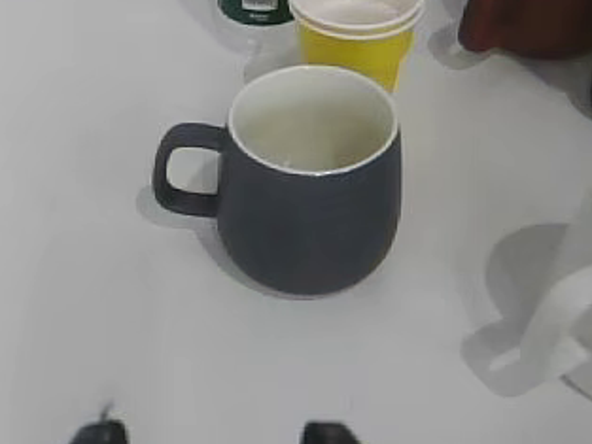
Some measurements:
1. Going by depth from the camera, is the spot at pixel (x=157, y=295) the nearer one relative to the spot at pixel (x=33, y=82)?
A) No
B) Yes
B) Yes
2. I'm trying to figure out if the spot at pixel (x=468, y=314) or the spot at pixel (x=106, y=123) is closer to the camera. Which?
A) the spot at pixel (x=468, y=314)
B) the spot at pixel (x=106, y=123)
A) the spot at pixel (x=468, y=314)
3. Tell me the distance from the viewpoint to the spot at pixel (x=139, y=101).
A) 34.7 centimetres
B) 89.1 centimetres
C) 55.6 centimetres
C) 55.6 centimetres
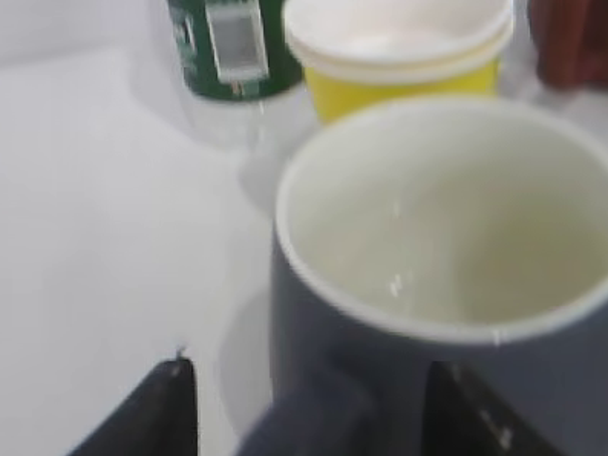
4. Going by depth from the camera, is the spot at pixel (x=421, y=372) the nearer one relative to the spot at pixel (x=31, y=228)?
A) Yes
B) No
A) Yes
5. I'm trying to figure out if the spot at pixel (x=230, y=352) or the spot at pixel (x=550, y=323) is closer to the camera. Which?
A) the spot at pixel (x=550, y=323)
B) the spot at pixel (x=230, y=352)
A) the spot at pixel (x=550, y=323)
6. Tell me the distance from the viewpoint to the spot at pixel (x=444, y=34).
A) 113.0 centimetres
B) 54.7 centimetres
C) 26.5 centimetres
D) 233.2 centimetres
C) 26.5 centimetres
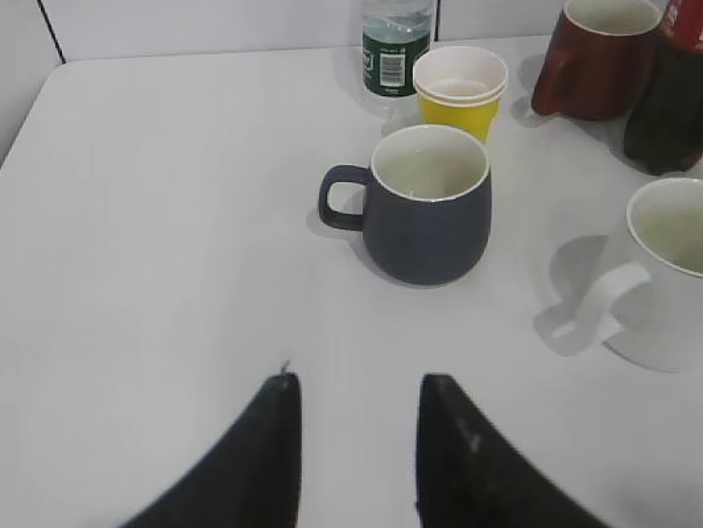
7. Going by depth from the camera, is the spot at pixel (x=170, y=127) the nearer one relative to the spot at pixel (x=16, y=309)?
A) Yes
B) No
B) No
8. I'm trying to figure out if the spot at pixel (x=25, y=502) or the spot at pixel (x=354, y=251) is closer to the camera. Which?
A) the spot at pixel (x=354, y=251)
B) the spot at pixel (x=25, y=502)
B) the spot at pixel (x=25, y=502)
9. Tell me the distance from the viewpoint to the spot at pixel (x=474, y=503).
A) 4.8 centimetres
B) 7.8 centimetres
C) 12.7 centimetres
B) 7.8 centimetres
